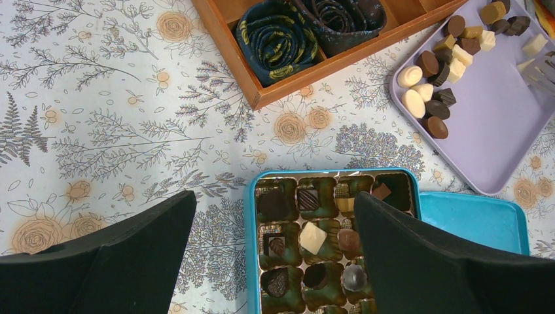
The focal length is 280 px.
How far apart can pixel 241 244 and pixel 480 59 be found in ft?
1.47

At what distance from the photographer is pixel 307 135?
345 millimetres

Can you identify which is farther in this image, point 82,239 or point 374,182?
point 374,182

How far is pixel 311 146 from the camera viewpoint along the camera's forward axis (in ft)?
1.13

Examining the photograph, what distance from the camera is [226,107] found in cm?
32.7

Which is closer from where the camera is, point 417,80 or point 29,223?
point 29,223

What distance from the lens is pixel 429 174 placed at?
1.233 ft

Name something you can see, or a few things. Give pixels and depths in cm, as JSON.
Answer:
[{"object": "blue box", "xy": [250, 222], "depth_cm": 26.4}]

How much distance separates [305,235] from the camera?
30.0cm

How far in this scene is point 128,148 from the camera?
0.29m

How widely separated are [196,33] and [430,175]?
0.35m

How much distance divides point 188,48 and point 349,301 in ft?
1.12

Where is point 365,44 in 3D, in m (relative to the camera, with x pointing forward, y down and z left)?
(0.325, -0.134, -0.101)

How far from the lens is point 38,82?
0.29m

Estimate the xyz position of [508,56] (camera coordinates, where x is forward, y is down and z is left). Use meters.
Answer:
(0.443, -0.165, -0.366)

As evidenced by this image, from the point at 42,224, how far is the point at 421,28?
20.14 inches

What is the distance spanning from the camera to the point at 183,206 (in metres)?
0.13

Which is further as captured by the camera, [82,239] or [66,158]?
[66,158]
